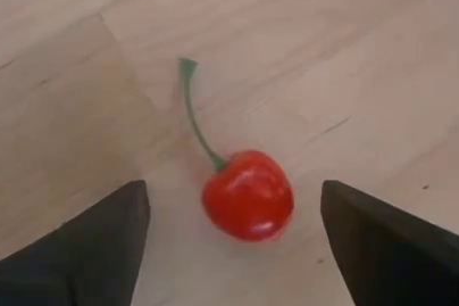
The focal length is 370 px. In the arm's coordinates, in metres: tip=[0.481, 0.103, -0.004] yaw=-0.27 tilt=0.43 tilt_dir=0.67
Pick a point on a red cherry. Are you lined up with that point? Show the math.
Red cherry: at (249, 195)
Going straight down, the gripper lands at: (227, 198)
Gap right in the image ≈ 0.001 m
Gap up in the image ≈ 0.002 m
Image right, in the arm's axes = (cos(yaw), sin(yaw)) = (cos(-0.27), sin(-0.27)) = (0.964, -0.267)
Image up, in the arm's axes = (-sin(yaw), cos(yaw)) = (0.267, 0.964)
Move = gap right × image right + gap up × image up = 0.001 × (0.964, -0.267) + 0.002 × (0.267, 0.964) = (0.001, 0.002) m
Goal = tip + move = (0.481, 0.103) + (0.001, 0.002) = (0.482, 0.105) m
Distance to move = √(0.001² + 0.002²) = 0.002 m
Lined up (within 0.02 m)? 0.002 < 0.02, so yes
